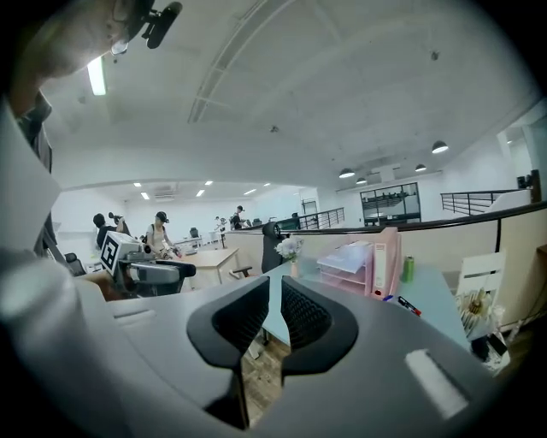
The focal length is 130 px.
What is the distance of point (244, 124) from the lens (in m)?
2.724

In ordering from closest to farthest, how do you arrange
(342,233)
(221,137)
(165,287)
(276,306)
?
(165,287)
(276,306)
(342,233)
(221,137)

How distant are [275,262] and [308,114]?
3.331 m

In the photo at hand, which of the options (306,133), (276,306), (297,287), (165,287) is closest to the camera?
(297,287)

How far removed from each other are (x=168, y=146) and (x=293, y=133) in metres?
3.083

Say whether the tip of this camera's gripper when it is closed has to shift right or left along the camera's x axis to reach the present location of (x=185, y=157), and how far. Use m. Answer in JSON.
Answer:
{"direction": "left", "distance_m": 1.750}

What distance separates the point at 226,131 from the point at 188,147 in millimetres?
978

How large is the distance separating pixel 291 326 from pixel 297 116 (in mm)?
3647

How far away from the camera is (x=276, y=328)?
42.6 cm

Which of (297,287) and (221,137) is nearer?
(297,287)

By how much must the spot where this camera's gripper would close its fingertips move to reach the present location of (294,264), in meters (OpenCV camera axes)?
(0.144, 0.299, 0.741)

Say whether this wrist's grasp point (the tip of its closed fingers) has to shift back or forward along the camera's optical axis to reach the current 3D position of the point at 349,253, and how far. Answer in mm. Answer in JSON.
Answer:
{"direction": "forward", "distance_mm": 442}

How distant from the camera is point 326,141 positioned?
3.749 meters

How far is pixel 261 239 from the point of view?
66.09 inches

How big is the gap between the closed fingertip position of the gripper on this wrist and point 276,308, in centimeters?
61.3

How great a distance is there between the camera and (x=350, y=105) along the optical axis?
7.534 feet

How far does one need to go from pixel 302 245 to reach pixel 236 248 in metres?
1.567

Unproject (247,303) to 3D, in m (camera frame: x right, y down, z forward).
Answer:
(-0.018, 0.061, 0.076)

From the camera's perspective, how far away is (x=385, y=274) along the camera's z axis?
0.388 m

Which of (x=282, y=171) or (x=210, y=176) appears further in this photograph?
(x=282, y=171)

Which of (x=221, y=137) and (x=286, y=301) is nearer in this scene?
(x=286, y=301)

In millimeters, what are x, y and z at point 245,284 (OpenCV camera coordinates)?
(-22, 54, 90)

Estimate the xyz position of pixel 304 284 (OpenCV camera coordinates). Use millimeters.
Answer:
(23, 54, 90)

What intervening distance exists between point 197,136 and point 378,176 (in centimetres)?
733.3

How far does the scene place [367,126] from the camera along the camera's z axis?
2.936m

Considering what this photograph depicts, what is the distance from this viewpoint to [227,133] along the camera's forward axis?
2637 mm

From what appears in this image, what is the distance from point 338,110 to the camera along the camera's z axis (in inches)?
98.44
